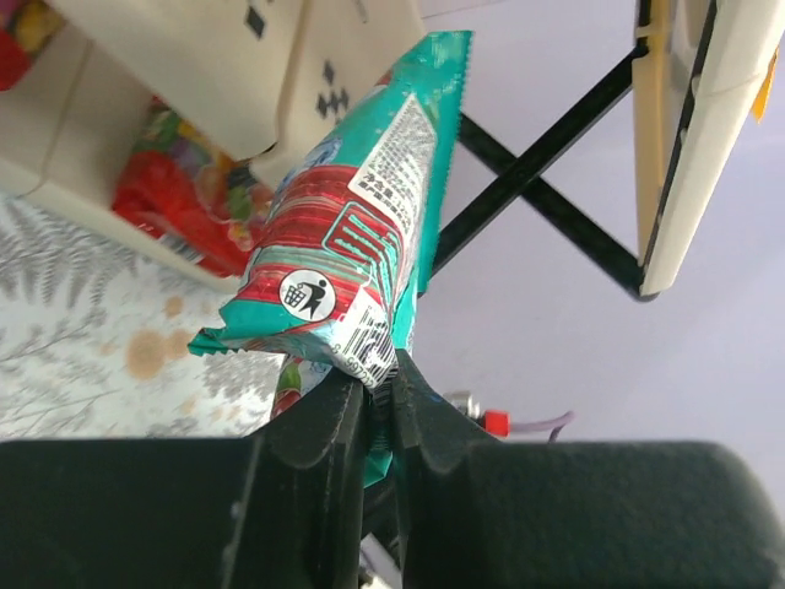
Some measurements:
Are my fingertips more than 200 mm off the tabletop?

Yes

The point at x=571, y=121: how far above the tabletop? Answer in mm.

~362 mm

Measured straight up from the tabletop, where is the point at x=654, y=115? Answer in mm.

~429 mm

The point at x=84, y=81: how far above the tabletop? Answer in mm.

~27 mm

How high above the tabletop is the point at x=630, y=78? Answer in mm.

~412 mm

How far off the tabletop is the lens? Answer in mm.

~378 mm

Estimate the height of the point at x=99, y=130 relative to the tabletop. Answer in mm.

~27 mm

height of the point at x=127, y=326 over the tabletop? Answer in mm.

~0 mm

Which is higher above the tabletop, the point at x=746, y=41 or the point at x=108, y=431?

The point at x=746, y=41

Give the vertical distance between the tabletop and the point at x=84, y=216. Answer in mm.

~20 mm

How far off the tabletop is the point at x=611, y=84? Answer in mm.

~397 mm

